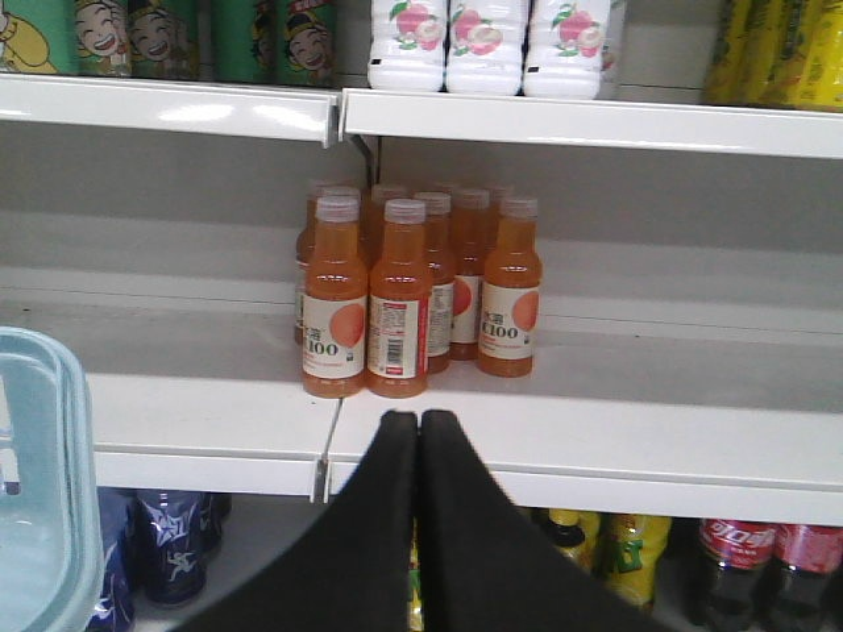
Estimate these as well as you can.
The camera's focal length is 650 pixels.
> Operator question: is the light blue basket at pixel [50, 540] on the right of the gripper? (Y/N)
N
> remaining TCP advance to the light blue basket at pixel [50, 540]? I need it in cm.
For the fingertips to be even with the light blue basket at pixel [50, 540], the arm must advance 17.0 cm.
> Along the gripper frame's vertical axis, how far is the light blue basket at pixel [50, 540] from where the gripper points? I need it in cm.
The up/down offset of the light blue basket at pixel [50, 540] from the tool axis, in the gripper's own frame, is 16.7 cm down.
